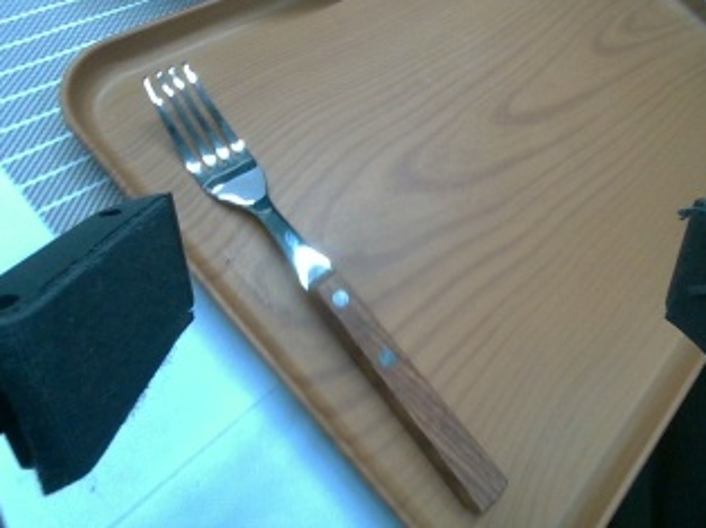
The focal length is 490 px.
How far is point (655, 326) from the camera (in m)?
0.225
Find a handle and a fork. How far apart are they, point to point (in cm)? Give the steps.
Handle: pixel (473, 477), depth: about 17.5 cm
Fork: pixel (219, 160), depth: about 19.6 cm
Gap across the image: about 15.4 cm
Depth gap = 19.6 - 17.5 = 2.1 cm
Total distance = sqrt(gap across the image^2 + depth gap^2) = sqrt(15.4^2 + 2.1^2) = 15.5 cm
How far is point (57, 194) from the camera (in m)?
0.180
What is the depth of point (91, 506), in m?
0.144
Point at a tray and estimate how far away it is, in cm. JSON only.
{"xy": [489, 129], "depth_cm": 24.6}
